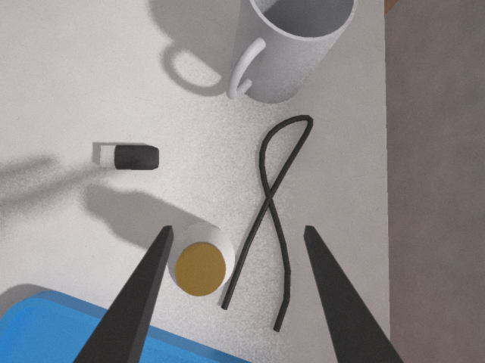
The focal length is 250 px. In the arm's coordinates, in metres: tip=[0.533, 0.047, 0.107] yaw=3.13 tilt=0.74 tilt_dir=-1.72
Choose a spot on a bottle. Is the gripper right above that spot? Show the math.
Bottle: pixel (201, 259)
Going straight down, the gripper lands at: (221, 221)
Offset right in the image ≈ -0.019 m
Offset up in the image ≈ -0.018 m
Image right, in the arm's axes = (cos(yaw), sin(yaw)) = (cos(3.13), sin(3.13)) = (-1.000, 0.012)
Image up, in the arm's axes = (-sin(yaw), cos(yaw)) = (-0.012, -1.000)
Move = offset right · image right + offset up · image up = -0.019 · (-1.000, 0.012) + (-0.018) · (-0.012, -1.000) = (0.019, 0.018) m
Target = tip + move = (0.533, 0.047) + (0.019, 0.018) = (0.552, 0.065) m
Distance to move = √(0.019² + 0.018²) = 0.026 m
Lined up (within 0.02 m)? 0.026 ≥ 0.02, so no
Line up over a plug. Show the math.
Plug: pixel (129, 157)
Going straight down, the gripper lands at: (221, 221)
Offset right in the image ≈ -0.090 m
Offset up in the image ≈ 0.062 m
Image right, in the arm's axes = (cos(yaw), sin(yaw)) = (cos(3.13), sin(3.13)) = (-1.000, 0.012)
Image up, in the arm's axes = (-sin(yaw), cos(yaw)) = (-0.012, -1.000)
Move = offset right · image right + offset up · image up = -0.090 · (-1.000, 0.012) + 0.062 · (-0.012, -1.000) = (0.089, -0.063) m
Target = tip + move = (0.533, 0.047) + (0.089, -0.063) = (0.622, -0.016) m
Distance to move = √(0.089² + (-0.063)²) = 0.109 m
Lined up to begin with (within 0.02 m)? 0.109 ≥ 0.02, so no
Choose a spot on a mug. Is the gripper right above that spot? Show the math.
Mug: pixel (281, 48)
Going straight down, the gripper lands at: (221, 221)
Offset right in the image ≈ 0.038 m
Offset up in the image ≈ 0.135 m
Image right, in the arm's axes = (cos(yaw), sin(yaw)) = (cos(3.13), sin(3.13)) = (-1.000, 0.012)
Image up, in the arm's axes = (-sin(yaw), cos(yaw)) = (-0.012, -1.000)
Move = offset right · image right + offset up · image up = 0.038 · (-1.000, 0.012) + 0.135 · (-0.012, -1.000) = (-0.040, -0.135) m
Target = tip + move = (0.533, 0.047) + (-0.040, -0.135) = (0.493, -0.088) m
Distance to move = √((-0.040)² + (-0.135)²) = 0.141 m
Lined up (within 0.02 m)? 0.141 ≥ 0.02, so no
